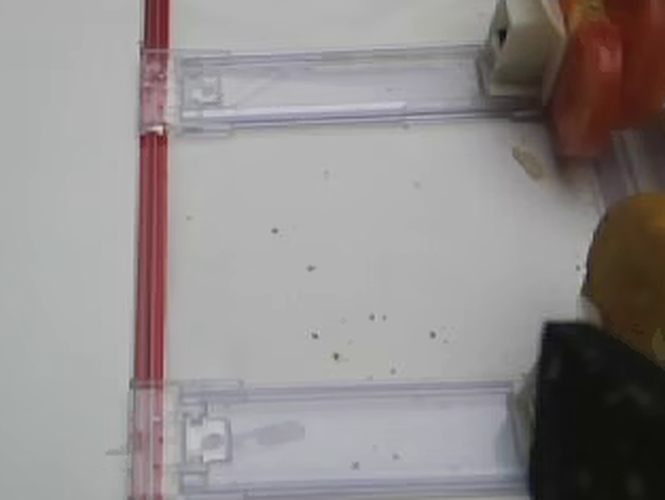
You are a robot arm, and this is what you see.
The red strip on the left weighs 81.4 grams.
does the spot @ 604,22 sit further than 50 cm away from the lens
Nope.
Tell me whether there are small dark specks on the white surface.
Yes, there are.
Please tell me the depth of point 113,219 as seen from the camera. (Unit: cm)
34.2 cm.
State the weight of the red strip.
The red strip weighs 81.4 grams.
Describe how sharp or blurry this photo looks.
Somewhat blurry and soft
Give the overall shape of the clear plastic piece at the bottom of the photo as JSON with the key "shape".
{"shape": "rectangular"}
